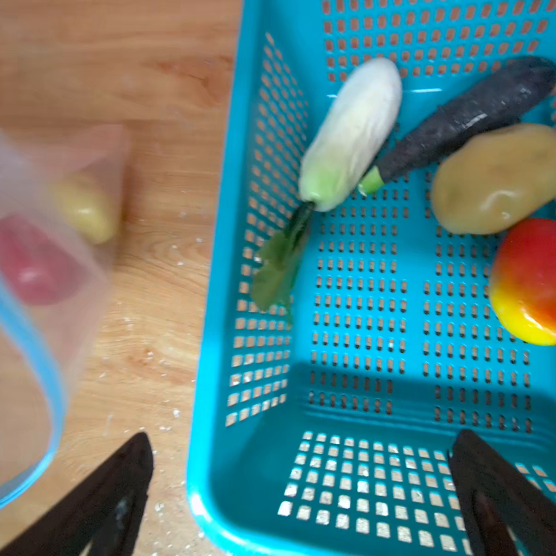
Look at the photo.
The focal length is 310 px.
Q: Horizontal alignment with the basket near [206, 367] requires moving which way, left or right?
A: left
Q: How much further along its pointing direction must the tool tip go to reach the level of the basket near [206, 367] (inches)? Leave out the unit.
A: 2.9
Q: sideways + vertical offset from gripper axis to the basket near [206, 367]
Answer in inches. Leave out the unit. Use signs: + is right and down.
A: (-2.1, 1.5)
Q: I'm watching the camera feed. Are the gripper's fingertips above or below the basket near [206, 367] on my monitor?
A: below
